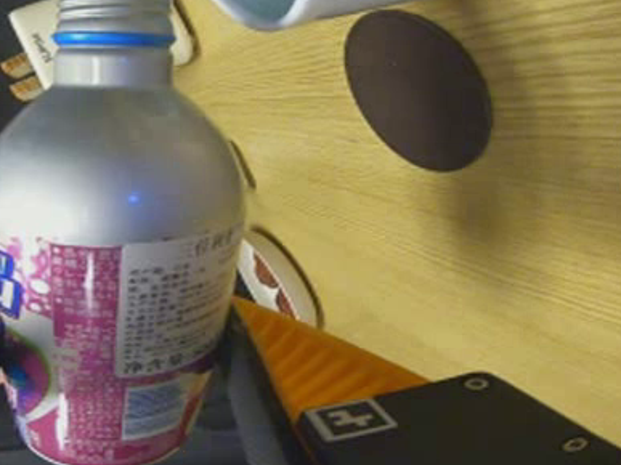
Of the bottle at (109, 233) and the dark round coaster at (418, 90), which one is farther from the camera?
the dark round coaster
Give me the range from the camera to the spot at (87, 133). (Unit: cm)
10 centimeters
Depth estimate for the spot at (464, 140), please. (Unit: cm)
24 centimeters
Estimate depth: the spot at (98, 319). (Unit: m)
0.10 meters
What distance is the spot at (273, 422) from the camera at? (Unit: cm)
10 centimeters
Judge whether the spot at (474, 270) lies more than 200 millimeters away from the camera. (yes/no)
yes
